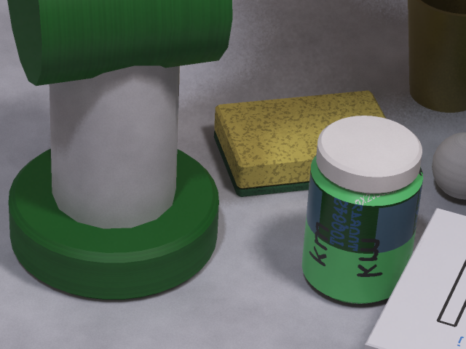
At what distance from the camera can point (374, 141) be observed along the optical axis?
2.979ft

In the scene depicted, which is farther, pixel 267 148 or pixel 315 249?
pixel 267 148

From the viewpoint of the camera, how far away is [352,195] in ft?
2.93

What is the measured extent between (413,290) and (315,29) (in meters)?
0.40

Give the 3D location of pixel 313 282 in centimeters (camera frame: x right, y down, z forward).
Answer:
(4.7, 6.3, 94.3)

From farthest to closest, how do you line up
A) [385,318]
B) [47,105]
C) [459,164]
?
[47,105] → [459,164] → [385,318]

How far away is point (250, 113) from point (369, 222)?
0.18m

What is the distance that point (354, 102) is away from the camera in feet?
3.50

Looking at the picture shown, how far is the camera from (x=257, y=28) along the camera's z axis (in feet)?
3.90

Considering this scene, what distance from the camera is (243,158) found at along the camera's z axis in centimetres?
101.1

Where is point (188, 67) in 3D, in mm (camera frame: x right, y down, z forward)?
(-31, -76, 1142)

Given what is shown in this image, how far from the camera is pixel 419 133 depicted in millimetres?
1088

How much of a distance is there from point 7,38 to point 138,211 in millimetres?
283

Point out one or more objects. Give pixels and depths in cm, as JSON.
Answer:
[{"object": "sponge", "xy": [280, 137], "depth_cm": 103.1}]

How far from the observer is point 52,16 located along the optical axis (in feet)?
2.71

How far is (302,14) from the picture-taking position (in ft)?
3.97

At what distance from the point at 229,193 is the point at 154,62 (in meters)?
0.17

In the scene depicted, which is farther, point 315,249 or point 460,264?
point 315,249
